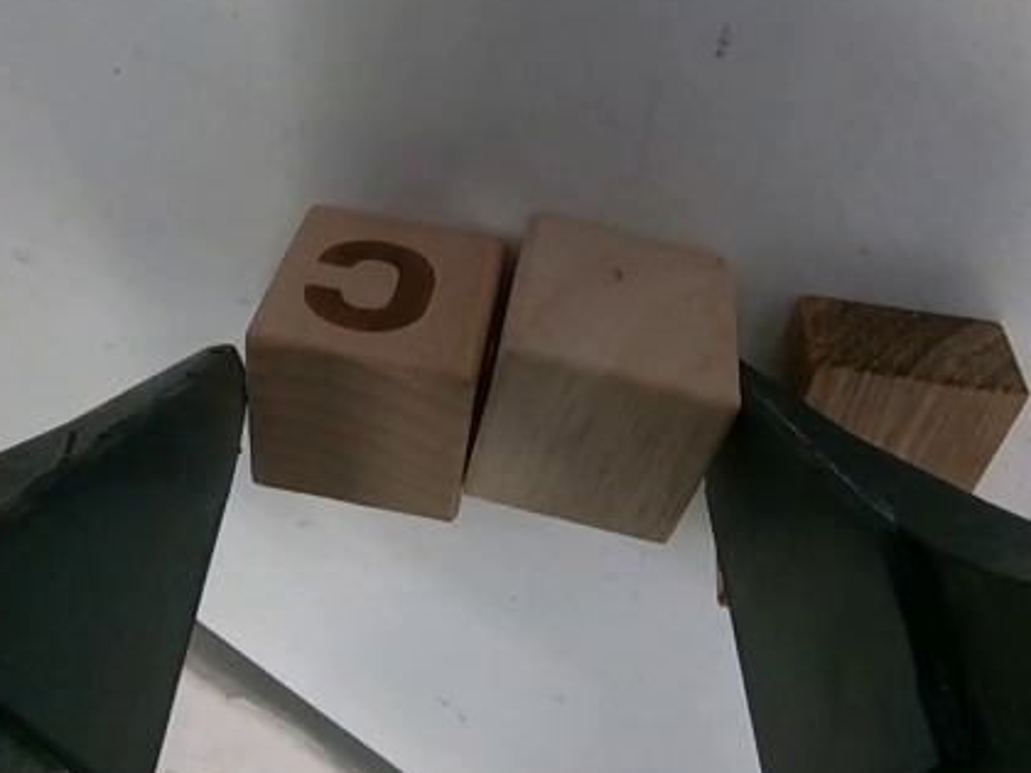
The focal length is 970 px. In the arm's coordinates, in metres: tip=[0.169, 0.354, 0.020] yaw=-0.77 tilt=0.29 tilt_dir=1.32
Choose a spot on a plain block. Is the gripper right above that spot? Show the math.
Plain block: pixel (600, 376)
Where the gripper would land: (466, 372)
Offset right in the picture ≈ 0.021 m
Offset up in the picture ≈ 0.020 m
Picture right, in the arm's axes = (cos(yaw), sin(yaw)) = (cos(-0.77), sin(-0.77)) = (0.718, -0.696)
Picture up, in the arm's axes = (-sin(yaw), cos(yaw)) = (0.696, 0.718)
Move = offset right × picture right + offset up × picture up = 0.021 × (0.718, -0.696) + 0.020 × (0.696, 0.718) = (0.029, 0.000) m
Goal = tip + move = (0.169, 0.354) + (0.029, 0.000) = (0.198, 0.354) m
Length of the move = √(0.029² + 0.000²) = 0.029 m
Lined up (within 0.02 m)? 0.029 ≥ 0.02, so no
